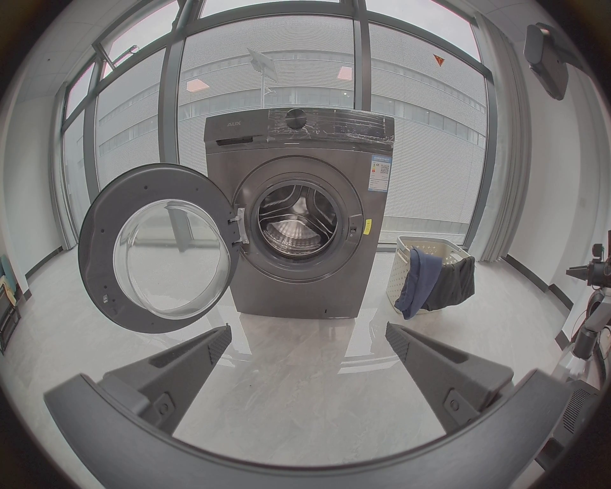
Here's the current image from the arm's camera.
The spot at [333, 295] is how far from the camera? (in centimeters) Roughly 67.1 cm.
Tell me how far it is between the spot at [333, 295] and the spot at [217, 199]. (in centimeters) Roughly 55.8 cm.
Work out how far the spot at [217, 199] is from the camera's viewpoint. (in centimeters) Roughly 42.6 cm.
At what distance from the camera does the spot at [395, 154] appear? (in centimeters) Roughly 111.0 cm.
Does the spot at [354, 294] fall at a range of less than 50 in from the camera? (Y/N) Y.
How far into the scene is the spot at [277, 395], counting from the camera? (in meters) Roughly 0.437 m.
